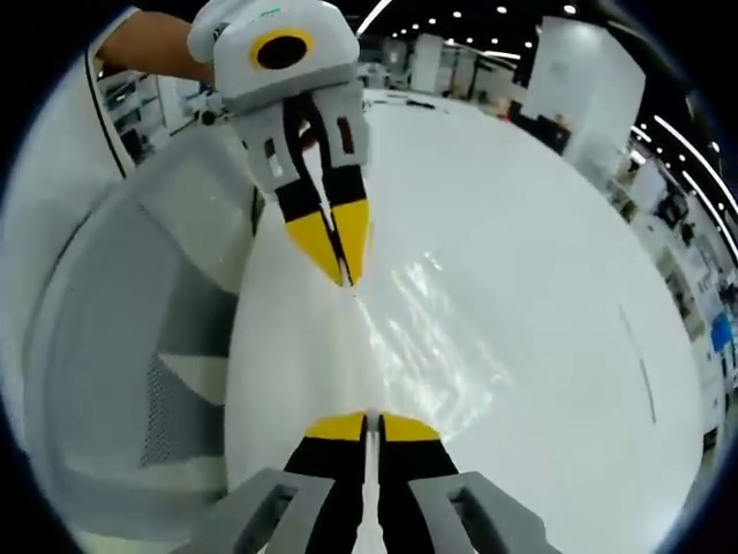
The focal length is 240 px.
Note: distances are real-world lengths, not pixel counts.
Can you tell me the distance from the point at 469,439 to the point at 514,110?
10.095ft

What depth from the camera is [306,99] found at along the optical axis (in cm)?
10.4

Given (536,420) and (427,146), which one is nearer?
(536,420)

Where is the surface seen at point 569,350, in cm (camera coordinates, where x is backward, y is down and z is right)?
(-21.6, 6.7, 24.0)

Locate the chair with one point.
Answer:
(138, 346)

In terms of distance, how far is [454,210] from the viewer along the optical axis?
344mm

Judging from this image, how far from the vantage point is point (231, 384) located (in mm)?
177

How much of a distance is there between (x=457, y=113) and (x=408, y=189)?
0.952 meters

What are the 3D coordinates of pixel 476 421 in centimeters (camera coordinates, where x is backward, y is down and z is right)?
(-17.4, 10.9, 9.2)

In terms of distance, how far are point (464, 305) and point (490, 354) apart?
0.196 feet

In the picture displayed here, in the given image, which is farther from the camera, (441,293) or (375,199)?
(375,199)

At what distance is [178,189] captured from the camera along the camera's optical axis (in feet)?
0.708

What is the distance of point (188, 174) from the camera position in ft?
0.743

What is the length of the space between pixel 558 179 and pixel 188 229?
95.5cm

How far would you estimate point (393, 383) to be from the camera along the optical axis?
0.193 metres

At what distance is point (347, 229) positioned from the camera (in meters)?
0.138

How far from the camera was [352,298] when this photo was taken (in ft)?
0.783

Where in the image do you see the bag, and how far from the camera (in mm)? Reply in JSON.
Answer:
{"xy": [443, 317], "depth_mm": 232}

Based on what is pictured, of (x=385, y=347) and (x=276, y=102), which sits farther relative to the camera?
(x=385, y=347)

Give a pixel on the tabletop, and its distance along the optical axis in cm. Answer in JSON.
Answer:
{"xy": [542, 230], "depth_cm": 34.9}
